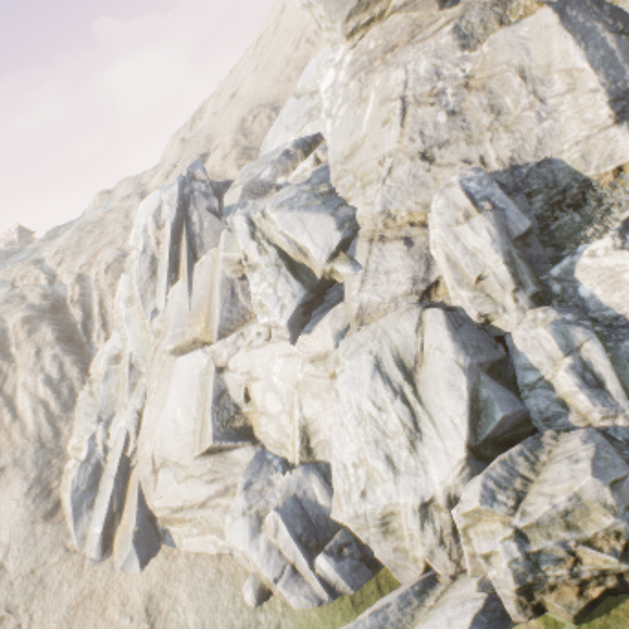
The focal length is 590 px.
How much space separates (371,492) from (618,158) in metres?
10.2

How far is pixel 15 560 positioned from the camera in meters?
23.3

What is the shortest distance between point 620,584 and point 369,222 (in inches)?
461

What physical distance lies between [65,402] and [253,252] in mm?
15907

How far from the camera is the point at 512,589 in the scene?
11.7 m

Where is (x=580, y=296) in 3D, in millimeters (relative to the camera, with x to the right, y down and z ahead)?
(6389, -460, 14789)

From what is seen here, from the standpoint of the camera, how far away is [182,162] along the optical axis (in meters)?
48.6

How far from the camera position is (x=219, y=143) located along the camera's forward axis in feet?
153

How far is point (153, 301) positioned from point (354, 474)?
567 inches

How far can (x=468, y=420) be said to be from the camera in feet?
45.9

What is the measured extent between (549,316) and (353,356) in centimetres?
555

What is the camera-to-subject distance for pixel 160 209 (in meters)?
27.0

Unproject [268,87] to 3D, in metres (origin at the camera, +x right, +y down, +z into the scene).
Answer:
(-4.05, -19.30, 49.33)

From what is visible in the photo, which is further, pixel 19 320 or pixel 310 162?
pixel 19 320

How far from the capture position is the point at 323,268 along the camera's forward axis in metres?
19.2

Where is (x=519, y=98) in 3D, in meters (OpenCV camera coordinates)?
(5.69, -6.09, 16.90)

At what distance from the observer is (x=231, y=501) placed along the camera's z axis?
64.6ft

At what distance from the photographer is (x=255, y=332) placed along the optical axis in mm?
21028

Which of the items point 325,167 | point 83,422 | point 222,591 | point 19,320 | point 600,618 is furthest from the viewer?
point 19,320

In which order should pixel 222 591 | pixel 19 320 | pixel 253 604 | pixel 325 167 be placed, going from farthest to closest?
pixel 19 320, pixel 325 167, pixel 222 591, pixel 253 604

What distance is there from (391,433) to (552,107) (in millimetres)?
9719

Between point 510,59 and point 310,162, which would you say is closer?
point 510,59
